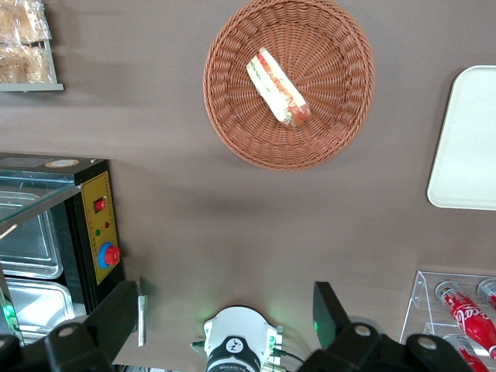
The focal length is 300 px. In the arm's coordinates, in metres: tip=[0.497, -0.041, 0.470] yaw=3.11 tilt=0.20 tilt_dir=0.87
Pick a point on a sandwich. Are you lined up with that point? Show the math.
Sandwich: pixel (277, 86)
Going straight down, the gripper lands at: (270, 143)
Gap right in the image ≈ 0.015 m
Gap up in the image ≈ 0.107 m
Image right, in the arm's axes = (cos(yaw), sin(yaw)) = (cos(3.11), sin(3.11)) = (-1.000, 0.032)
Image up, in the arm's axes = (-sin(yaw), cos(yaw)) = (-0.032, -1.000)
Move = gap right · image right + gap up · image up = 0.015 · (-1.000, 0.032) + 0.107 · (-0.032, -1.000) = (-0.018, -0.107) m
Goal = tip + move = (0.497, -0.041) + (-0.018, -0.107) = (0.479, -0.148) m
Distance to move = √((-0.018)² + (-0.107)²) = 0.109 m
Lined up (within 0.02 m)? 0.109 ≥ 0.02, so no
